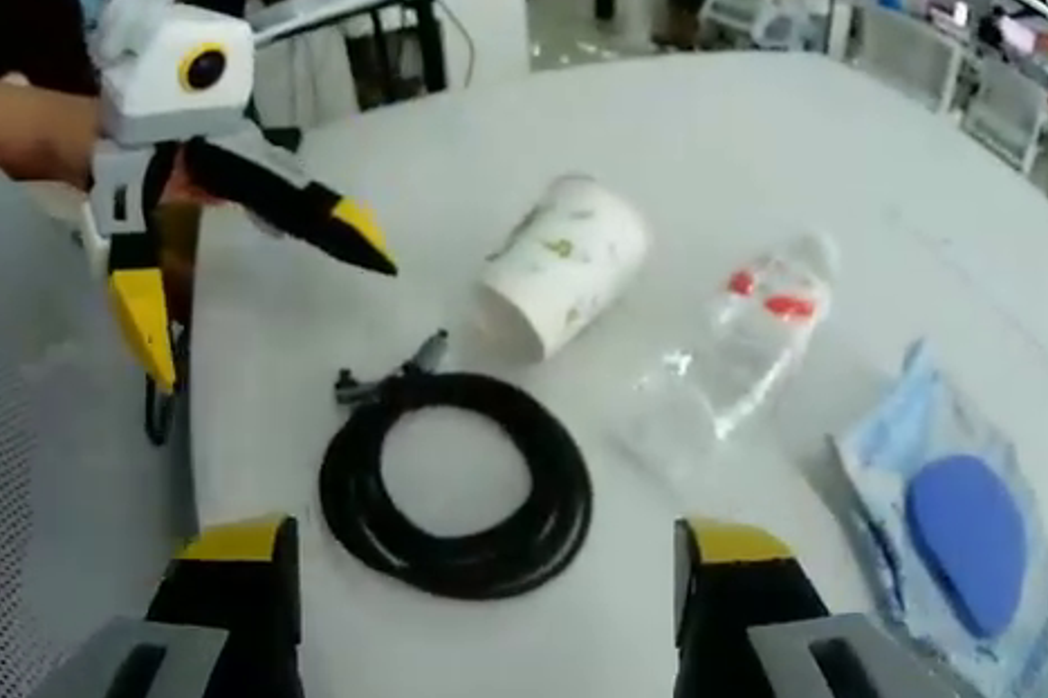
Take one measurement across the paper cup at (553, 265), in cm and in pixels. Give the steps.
Actual size ~ 5.5 cm
Opposite edges: (514, 232), (602, 308)
Apparent size = sqrt((602 - 514)**2 + (308 - 232)**2) = 116 px
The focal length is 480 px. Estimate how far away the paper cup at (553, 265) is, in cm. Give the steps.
Distance from the camera = focal length * actual size / apparent size = 480 * 5.5 / 116 = 22.8 cm
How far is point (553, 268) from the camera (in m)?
0.211
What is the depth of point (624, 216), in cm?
22.4
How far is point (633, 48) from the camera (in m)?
3.309
